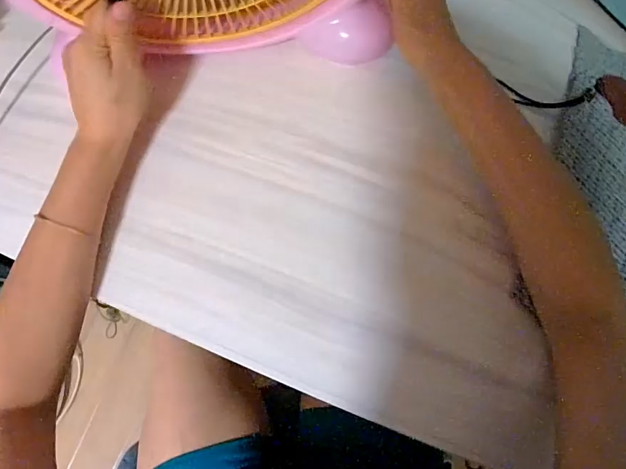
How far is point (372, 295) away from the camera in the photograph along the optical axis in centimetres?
31.5

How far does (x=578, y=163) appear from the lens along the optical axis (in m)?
0.353

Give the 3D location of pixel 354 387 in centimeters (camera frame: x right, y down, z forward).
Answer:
(3.3, 10.3, 29.2)

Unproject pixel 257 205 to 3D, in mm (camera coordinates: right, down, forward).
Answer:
(-42, -22, 333)

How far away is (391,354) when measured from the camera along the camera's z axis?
0.990 feet

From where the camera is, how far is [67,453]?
968 mm

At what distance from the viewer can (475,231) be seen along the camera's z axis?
13.07 inches

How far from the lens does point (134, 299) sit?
0.992 feet

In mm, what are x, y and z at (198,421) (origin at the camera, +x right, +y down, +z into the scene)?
(-135, 232, 498)

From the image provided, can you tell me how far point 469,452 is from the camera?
28.9cm

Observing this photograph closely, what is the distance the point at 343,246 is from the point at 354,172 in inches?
2.40

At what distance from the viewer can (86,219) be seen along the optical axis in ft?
0.911

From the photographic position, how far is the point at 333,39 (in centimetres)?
37.0
